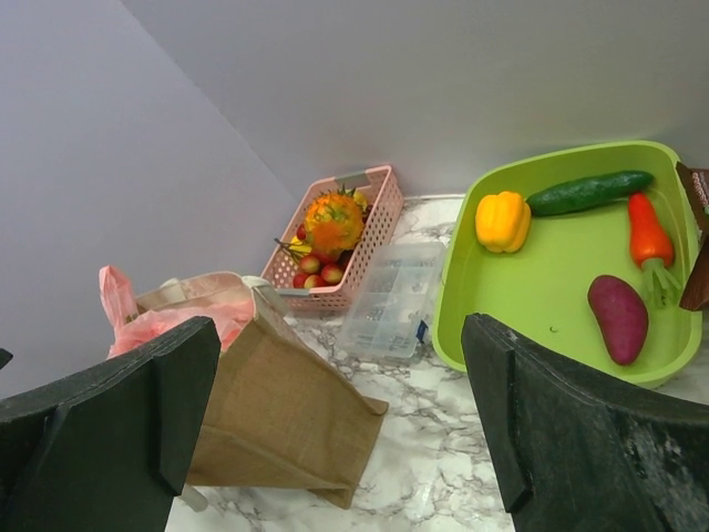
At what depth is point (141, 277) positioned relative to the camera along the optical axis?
0.819 meters

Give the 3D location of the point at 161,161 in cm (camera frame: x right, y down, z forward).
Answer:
(-37.9, -20.7, 83.5)

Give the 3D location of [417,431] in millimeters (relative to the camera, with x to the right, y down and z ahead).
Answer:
(77, 212, 564)

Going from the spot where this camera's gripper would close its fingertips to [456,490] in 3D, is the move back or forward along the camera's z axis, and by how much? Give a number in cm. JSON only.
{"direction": "forward", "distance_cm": 34.6}

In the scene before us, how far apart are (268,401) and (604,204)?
53.6 cm

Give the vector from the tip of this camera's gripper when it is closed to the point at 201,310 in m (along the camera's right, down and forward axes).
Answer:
(-0.188, 0.033, 0.389)

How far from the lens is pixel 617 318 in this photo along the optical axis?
479 mm

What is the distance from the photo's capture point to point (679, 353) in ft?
1.410

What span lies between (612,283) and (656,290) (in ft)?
0.161

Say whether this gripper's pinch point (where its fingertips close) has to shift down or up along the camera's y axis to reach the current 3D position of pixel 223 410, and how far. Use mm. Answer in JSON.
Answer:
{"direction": "down", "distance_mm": 125}

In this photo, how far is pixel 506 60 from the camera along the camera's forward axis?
0.569 metres

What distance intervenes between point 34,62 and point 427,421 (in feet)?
2.645

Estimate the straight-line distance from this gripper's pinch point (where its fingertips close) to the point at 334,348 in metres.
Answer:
0.593

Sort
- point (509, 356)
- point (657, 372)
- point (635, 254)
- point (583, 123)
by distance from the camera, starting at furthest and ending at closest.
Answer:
point (583, 123), point (635, 254), point (657, 372), point (509, 356)

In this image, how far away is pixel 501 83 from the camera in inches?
23.63

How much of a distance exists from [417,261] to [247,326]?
0.370 meters

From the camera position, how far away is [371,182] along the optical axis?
872 mm

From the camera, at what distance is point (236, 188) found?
96.5 cm

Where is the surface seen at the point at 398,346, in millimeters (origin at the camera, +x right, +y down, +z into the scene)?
(58, 112, 627)

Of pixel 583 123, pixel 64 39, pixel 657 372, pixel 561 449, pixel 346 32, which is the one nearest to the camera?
pixel 561 449

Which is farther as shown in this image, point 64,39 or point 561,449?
point 64,39

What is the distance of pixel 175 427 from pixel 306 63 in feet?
2.349

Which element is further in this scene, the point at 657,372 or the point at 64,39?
the point at 64,39

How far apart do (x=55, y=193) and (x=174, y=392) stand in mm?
762

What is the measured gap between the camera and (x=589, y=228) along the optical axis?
2.014ft

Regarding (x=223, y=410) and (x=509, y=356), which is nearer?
(x=509, y=356)

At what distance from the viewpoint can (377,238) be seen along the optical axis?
78.2 centimetres
